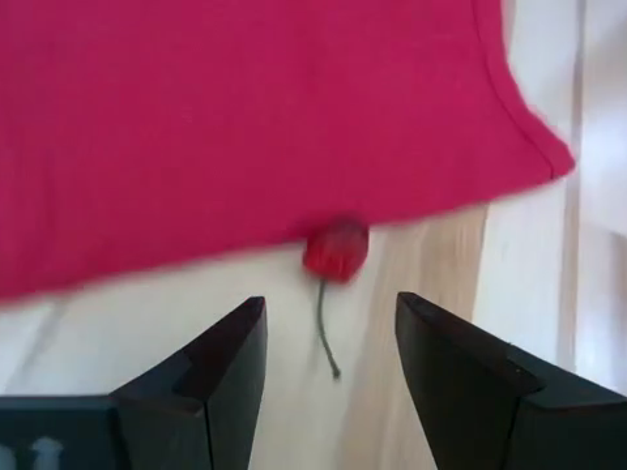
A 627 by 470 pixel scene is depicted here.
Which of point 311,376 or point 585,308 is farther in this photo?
point 585,308

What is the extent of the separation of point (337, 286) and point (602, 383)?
105 mm

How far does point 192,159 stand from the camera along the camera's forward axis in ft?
0.472

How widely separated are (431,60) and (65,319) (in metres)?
0.175

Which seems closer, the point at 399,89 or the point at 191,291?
the point at 191,291

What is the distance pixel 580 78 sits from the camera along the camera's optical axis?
0.222 m

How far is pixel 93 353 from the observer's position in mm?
117

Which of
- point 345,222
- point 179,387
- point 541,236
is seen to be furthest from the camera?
point 541,236

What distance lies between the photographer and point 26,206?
12.3cm

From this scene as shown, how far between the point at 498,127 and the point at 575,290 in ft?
0.243

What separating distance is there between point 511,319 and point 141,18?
0.587 feet

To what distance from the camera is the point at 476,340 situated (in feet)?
0.258

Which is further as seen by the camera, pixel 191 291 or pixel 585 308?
pixel 585 308

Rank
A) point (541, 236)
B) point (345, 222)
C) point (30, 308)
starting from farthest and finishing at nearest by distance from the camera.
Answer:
1. point (541, 236)
2. point (345, 222)
3. point (30, 308)

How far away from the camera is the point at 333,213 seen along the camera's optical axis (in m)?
0.152

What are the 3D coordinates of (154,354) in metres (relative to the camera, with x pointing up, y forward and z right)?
(-0.035, 0.121, -0.047)

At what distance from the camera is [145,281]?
0.420 ft

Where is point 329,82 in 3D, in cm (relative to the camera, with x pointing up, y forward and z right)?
(6.1, 17.1, 0.6)

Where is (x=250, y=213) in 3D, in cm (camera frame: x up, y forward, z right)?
(0.7, 14.3, -2.2)

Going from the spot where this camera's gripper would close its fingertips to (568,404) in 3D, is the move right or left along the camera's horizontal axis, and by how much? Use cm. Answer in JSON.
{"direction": "right", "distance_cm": 2.9}

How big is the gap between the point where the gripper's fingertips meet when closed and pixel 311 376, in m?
0.032

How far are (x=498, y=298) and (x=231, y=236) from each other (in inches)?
3.94

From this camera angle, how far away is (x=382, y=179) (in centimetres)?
16.3

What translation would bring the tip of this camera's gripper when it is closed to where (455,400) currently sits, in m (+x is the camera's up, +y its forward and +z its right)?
(-0.009, -0.034, 0.021)

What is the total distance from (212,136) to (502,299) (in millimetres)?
122

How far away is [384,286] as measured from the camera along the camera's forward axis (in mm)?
149

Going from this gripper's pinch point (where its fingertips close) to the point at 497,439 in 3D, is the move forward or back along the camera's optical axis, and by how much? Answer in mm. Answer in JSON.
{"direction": "back", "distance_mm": 46}
